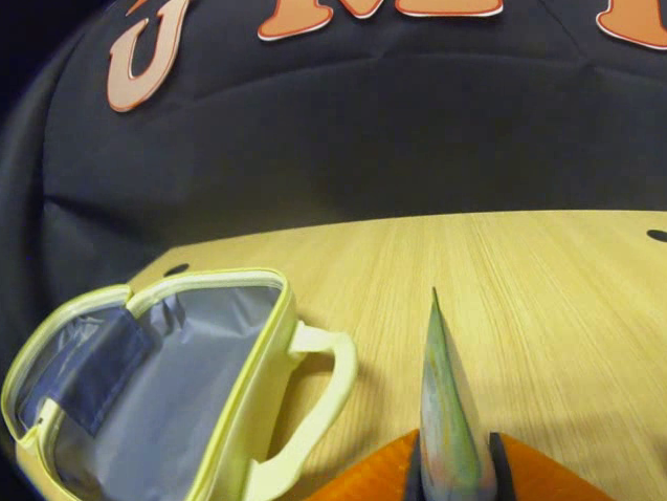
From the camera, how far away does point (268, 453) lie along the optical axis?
190mm

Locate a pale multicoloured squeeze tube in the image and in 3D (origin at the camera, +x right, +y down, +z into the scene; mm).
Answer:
(449,421), at (34, 64, 92)

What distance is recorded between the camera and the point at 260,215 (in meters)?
0.665

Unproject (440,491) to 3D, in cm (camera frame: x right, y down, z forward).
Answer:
(2.6, 8.6, 7.7)

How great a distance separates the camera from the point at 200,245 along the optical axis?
72.9 centimetres

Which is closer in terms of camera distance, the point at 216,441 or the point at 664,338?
the point at 216,441

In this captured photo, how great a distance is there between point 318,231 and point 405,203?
0.167 m

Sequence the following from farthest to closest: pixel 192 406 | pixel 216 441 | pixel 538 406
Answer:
pixel 192 406 → pixel 538 406 → pixel 216 441

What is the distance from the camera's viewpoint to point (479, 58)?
1.288 ft

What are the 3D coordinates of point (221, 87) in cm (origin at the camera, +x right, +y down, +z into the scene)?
(-23.1, -32.3, 51.5)

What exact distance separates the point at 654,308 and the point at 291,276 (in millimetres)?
448

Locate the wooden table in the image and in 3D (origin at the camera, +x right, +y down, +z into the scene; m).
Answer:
[608, 306], at (0.261, 0.057, 0.238)

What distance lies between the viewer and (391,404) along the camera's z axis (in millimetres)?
214

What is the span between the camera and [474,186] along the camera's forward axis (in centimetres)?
53.1

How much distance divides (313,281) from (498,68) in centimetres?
44.0

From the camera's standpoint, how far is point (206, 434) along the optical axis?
8.47 inches

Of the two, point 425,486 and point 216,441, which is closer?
point 425,486

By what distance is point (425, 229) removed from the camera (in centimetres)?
53.1

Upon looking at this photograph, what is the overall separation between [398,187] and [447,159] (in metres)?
0.100
